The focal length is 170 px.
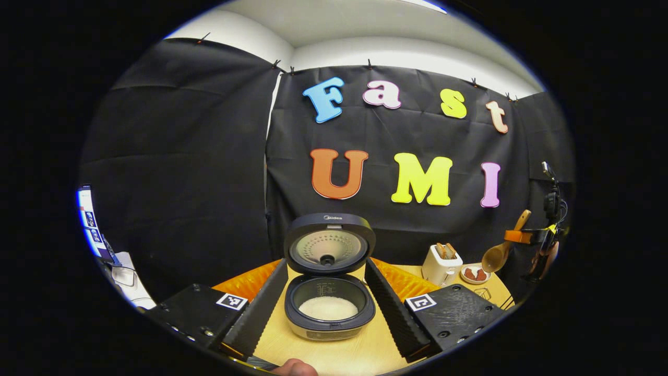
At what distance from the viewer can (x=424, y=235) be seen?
0.70 m

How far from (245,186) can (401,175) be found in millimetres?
758

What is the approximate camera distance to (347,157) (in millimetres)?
755

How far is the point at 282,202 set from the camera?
0.89 m

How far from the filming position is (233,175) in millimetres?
694

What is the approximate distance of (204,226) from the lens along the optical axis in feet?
1.86

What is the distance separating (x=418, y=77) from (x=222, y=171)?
113.4 cm

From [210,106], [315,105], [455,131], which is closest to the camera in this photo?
[210,106]

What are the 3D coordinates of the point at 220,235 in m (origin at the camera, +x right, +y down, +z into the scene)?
(-0.542, 0.245, 0.643)

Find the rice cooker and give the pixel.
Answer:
[329, 308]

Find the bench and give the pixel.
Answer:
[360,352]

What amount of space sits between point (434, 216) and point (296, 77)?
1185 mm

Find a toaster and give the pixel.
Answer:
[441,263]

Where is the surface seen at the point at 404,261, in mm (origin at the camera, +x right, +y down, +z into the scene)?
(368, 414, 730)

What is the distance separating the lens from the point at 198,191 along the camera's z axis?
539 mm

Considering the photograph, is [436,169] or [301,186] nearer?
[436,169]

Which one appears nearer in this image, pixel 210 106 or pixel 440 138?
pixel 210 106

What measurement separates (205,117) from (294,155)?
51.0 cm

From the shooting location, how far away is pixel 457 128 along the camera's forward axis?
1.994 ft

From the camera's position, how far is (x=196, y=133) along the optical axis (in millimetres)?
481
